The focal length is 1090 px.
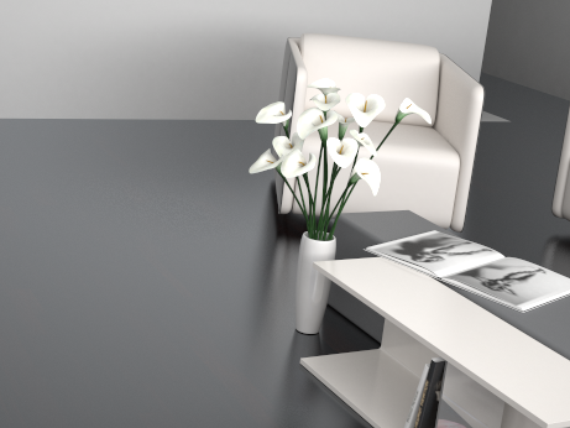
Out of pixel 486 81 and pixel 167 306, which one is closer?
pixel 167 306

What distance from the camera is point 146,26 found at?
19.3ft

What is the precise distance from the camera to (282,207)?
4.42 meters

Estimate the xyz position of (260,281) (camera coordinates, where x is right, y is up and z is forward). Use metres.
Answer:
(-0.09, -0.23, 3.84)

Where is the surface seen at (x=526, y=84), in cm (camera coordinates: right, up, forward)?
(192, 104, 874)

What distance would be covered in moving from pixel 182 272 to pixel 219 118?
254cm

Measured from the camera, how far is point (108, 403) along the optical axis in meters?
2.85

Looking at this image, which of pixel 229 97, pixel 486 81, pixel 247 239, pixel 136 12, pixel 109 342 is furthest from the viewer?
pixel 486 81

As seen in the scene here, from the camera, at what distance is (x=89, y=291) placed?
3557mm

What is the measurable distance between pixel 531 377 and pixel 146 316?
1.32m

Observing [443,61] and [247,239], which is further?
[443,61]

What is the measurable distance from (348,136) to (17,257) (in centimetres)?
145

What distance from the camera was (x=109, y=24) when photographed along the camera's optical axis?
5.78 meters

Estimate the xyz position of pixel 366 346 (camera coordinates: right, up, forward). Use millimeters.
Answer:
(249, -406, 3412)

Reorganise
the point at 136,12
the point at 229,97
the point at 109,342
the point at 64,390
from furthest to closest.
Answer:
the point at 229,97
the point at 136,12
the point at 109,342
the point at 64,390

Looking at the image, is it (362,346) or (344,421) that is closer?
(344,421)

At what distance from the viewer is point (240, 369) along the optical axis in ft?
10.3

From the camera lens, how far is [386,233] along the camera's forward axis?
349 centimetres

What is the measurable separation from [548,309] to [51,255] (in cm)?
174

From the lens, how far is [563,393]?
98.6 inches

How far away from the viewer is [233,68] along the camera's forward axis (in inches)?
244

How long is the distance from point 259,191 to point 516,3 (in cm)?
463

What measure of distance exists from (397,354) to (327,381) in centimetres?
29
